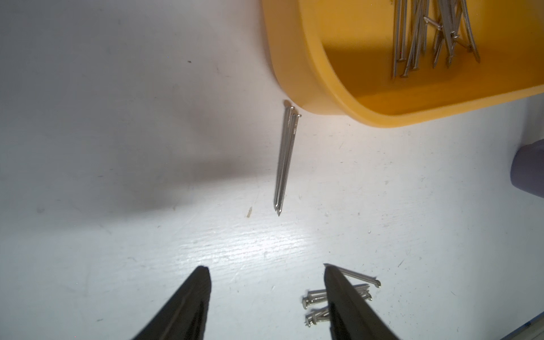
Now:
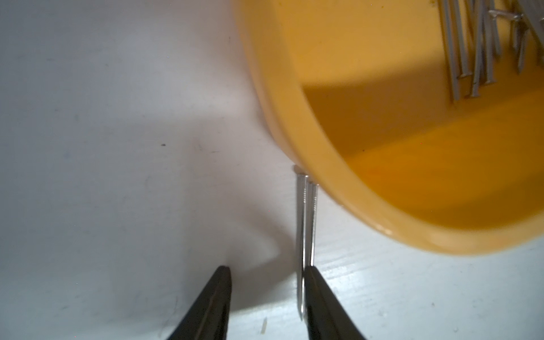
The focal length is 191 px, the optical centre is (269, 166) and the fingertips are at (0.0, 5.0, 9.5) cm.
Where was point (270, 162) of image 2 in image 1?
[268, 94]
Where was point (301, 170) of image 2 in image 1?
[289, 104]
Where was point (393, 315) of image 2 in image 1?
[334, 217]
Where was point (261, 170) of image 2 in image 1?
[260, 98]
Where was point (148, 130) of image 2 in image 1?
[180, 48]
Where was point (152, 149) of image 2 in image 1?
[181, 63]
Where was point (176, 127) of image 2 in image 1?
[201, 50]
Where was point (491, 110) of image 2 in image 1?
[413, 88]
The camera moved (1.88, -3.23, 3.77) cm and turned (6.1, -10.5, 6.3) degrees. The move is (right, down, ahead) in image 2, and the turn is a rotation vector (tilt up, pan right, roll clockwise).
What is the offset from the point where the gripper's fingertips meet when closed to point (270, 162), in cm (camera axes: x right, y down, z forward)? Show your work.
In image 1: (268, 94)
Lens distortion: small, but non-square pixels can throw off triangulation
Estimated depth ≈ 9.9 cm
Right of the camera = (x − centre x) × depth / focal length = (270 − 269) × 9.9 / 191 = 0.1 cm
Down from the camera = (y − centre y) × depth / focal length = (162 − 166) × 9.9 / 191 = -0.2 cm
From the fingertips = (right, down, depth) − fingertips = (0.1, -0.2, 9.9) − (0.0, 5.0, 9.5) = (0.1, -5.2, 0.4) cm
Would the fingertips close on that exact spot? no
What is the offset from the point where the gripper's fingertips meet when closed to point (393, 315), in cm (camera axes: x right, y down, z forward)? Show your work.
In image 1: (334, 217)
Lens distortion: small
Without the rotation = (334, 217) rotated by (-6.1, 10.5, -6.3) degrees = (387, 235)
Parallax in y = 235 − 315 = -80 px
Pixels from centre = 235 − 166 = 69 px
Depth = (focal length × move down − pixels from centre × move ahead) / parallax = (191 × (-3.23) − 69 × 3.77) / (-80) = (-616.93 − 260.13) / (-80) = -877.06 / (-80) = 11.0 cm
Right of the camera ≈ 7.2 cm
Down from the camera ≈ 8.0 cm
From the fingertips = (right, down, depth) − fingertips = (7.2, 8.0, 11.0) − (0.0, 5.0, 9.5) = (7.2, 3.0, 1.5) cm
Would the fingertips close on that exact spot? no
